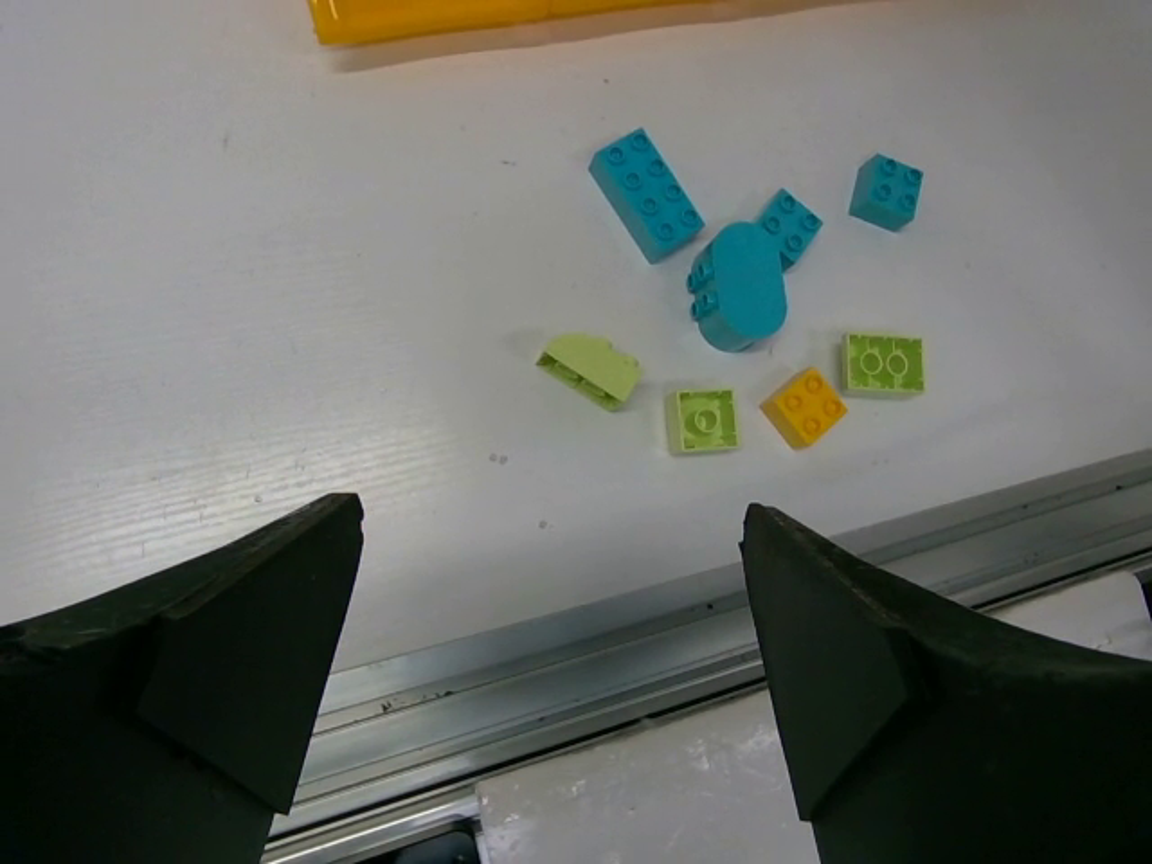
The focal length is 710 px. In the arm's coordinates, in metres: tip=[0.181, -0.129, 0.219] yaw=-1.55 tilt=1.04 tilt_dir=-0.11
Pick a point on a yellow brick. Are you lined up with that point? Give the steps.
Yellow brick: pixel (805, 405)
Where the gripper would land if lowered vertically: (477, 531)
Offset right in the image ≈ 0.171 m
Offset up in the image ≈ 0.068 m
Image right, in the arm's axes = (cos(yaw), sin(yaw)) = (cos(-1.55), sin(-1.55)) = (0.021, -1.000)
Image up, in the arm's axes = (-sin(yaw), cos(yaw)) = (1.000, 0.021)
Move = offset right * image right + offset up * image up = 0.171 * (0.021, -1.000) + 0.068 * (1.000, 0.021) = (0.072, -0.170) m
New position = tip + move = (0.181, -0.129) + (0.072, -0.170) = (0.253, -0.299) m
Distance to move = sqrt(0.072^2 + (-0.170)^2) = 0.185 m
Lined up (within 0.02 m)? 0.185 >= 0.02, so no
